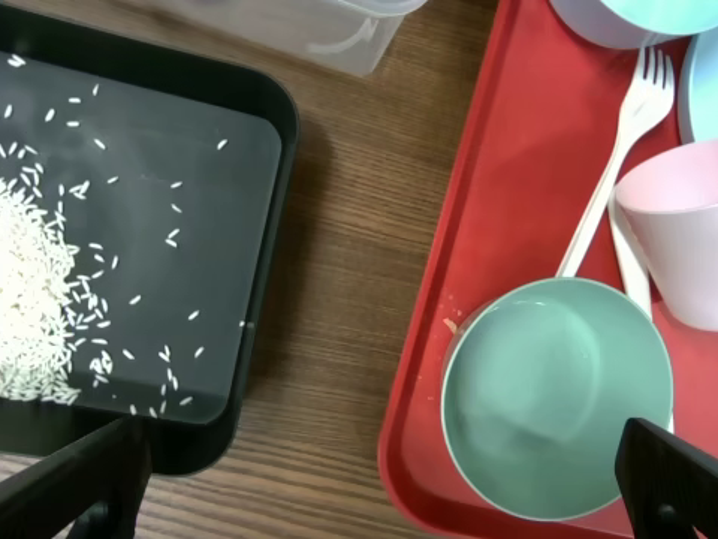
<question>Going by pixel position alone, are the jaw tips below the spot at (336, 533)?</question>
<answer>Nope</answer>
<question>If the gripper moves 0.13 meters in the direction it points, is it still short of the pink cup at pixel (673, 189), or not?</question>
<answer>Yep</answer>
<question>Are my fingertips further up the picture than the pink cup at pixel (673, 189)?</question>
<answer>Nope</answer>
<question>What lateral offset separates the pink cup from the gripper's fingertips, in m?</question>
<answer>0.155 meters right</answer>
